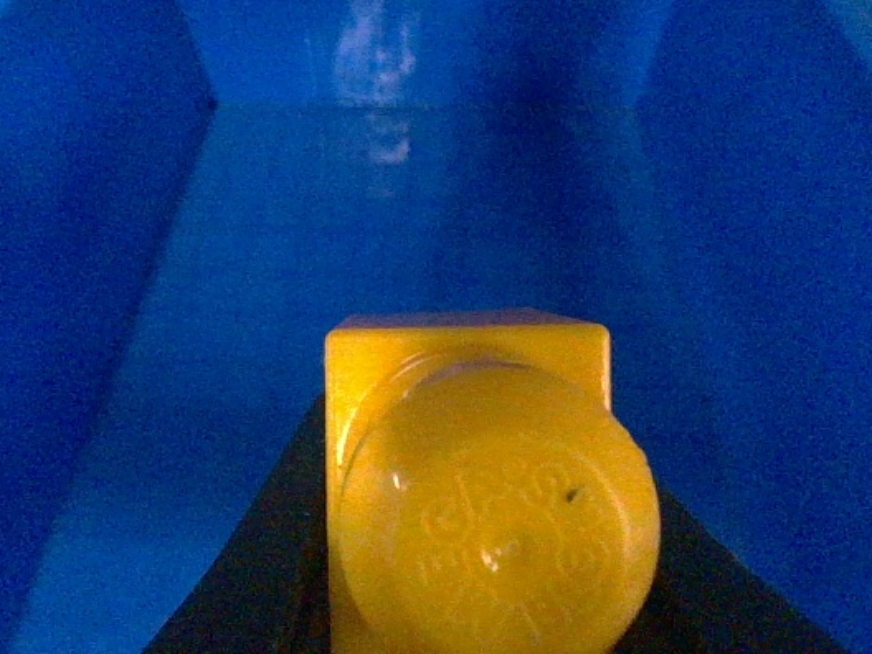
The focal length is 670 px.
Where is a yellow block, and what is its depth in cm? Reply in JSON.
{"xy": [492, 512], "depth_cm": 6.1}
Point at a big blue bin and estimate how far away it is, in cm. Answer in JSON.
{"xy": [592, 93], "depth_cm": 44.8}
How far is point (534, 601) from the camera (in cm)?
6.2
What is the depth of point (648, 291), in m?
0.37
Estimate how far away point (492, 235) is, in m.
0.39
